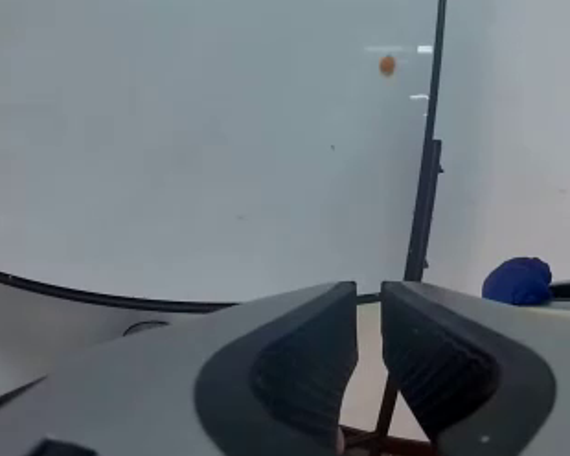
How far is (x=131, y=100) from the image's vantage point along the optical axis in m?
0.367

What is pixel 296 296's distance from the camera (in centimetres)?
10.5

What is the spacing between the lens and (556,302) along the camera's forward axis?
156 millimetres

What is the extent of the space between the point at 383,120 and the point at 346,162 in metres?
0.104

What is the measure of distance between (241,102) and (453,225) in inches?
25.43

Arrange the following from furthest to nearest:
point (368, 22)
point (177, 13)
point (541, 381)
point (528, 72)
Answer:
1. point (528, 72)
2. point (368, 22)
3. point (177, 13)
4. point (541, 381)

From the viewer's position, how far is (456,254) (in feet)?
2.329

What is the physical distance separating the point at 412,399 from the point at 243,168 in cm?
37.6

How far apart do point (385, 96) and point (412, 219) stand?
9.77 inches

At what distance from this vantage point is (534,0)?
40.4cm

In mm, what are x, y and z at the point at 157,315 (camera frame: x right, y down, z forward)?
(-206, 144, 469)

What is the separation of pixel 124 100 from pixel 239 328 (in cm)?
40.6

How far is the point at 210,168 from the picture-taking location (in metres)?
0.415

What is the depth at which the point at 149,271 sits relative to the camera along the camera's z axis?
446 millimetres

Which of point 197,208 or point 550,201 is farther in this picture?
point 550,201

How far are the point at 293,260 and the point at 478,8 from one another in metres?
0.866

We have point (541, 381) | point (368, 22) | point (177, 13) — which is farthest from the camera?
point (368, 22)

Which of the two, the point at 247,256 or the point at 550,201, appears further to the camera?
the point at 550,201

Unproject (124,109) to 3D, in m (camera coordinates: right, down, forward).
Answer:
(-0.237, -0.150, 0.370)

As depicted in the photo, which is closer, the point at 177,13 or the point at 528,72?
the point at 177,13

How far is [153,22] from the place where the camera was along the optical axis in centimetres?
33.5

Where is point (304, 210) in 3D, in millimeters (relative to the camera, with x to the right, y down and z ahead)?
(30, -28, 460)

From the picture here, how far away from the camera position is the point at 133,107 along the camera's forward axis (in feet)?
1.217
